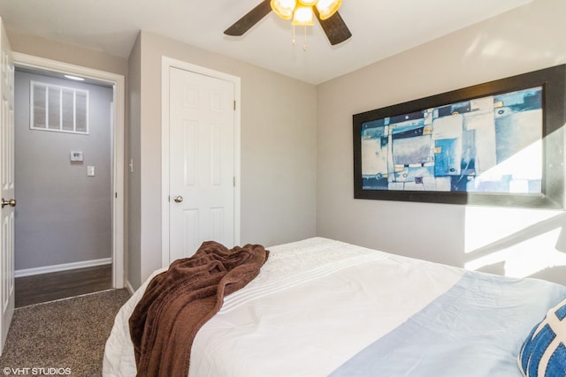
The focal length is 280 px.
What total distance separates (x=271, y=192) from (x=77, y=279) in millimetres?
2390

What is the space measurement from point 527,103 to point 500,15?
724 mm

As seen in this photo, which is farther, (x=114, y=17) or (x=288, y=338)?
(x=114, y=17)

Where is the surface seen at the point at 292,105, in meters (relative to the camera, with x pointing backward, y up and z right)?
(-3.37, 1.02, 0.11)

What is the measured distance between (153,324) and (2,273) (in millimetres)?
1509

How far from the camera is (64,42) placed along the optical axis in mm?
2500

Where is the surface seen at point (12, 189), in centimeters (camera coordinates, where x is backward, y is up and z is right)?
(-217, -1, -213)

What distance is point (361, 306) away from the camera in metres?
1.07

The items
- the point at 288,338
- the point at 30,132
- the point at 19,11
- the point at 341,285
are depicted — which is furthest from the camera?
the point at 30,132

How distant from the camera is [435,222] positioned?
2.48 metres

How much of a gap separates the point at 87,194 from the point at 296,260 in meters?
3.21

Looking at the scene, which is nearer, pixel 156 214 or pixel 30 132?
pixel 156 214

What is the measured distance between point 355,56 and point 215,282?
257 cm

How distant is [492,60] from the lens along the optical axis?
2146mm

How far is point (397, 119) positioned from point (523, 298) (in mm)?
1945

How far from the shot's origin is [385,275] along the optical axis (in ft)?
4.73

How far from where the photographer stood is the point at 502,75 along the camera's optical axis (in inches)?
82.2

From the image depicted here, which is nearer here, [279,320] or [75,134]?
[279,320]

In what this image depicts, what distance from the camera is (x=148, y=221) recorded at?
2377 mm

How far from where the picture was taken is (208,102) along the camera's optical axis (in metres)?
2.70

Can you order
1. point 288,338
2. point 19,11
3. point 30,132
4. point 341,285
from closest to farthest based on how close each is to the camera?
1. point 288,338
2. point 341,285
3. point 19,11
4. point 30,132

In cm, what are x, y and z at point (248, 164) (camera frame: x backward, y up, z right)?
(-302, 26, -37)

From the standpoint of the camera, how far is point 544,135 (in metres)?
1.89
